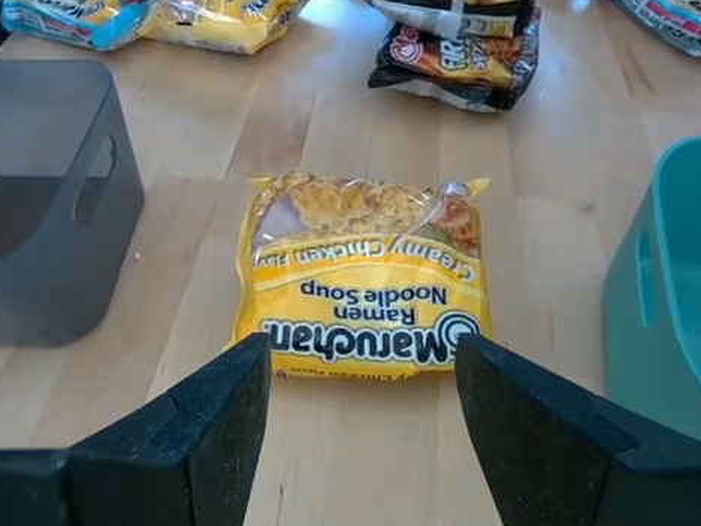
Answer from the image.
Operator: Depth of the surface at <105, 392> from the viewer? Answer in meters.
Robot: 0.229 meters
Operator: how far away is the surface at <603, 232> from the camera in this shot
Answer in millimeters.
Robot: 297 millimeters
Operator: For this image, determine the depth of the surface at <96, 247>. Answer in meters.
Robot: 0.241 meters
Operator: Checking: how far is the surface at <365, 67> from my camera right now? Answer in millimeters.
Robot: 391 millimeters
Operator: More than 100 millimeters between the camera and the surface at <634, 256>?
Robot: Yes
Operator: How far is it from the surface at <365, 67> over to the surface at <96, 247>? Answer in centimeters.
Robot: 25.5 centimeters
